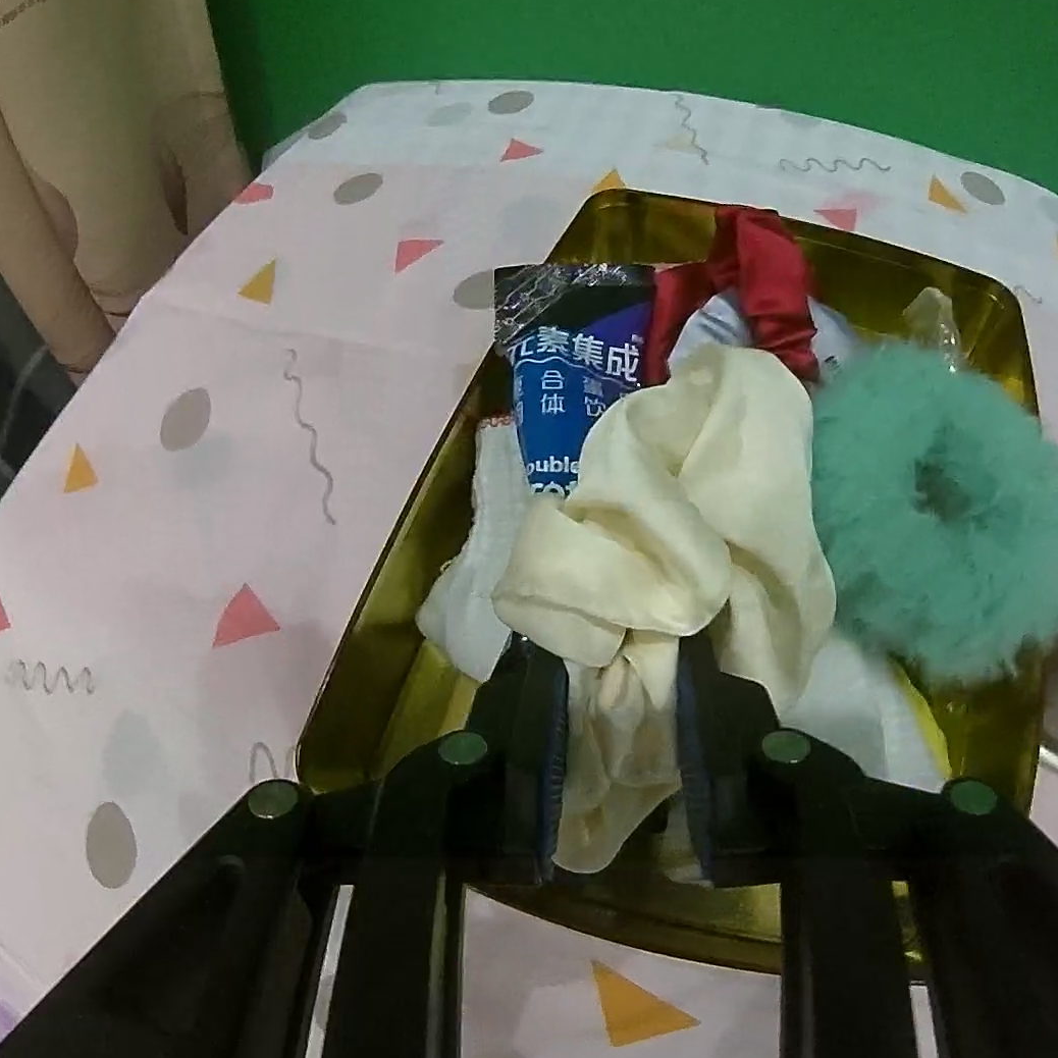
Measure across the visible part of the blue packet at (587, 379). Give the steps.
True size ≈ 3.5 cm
Endpoints: (513, 379), (639, 379)
Size in the image = 639 - 513 = 126 px
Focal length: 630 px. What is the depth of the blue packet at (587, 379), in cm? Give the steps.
Depth = focal length * true size / size in the image = 630 * 3.5 / 126 = 17.5 cm
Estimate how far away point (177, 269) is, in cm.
30.2
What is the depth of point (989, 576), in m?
0.116
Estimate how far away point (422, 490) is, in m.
0.167
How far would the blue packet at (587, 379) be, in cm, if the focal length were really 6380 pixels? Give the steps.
Depth = focal length * true size / size in the image = 6380 * 3.5 / 126 = 177.2 cm
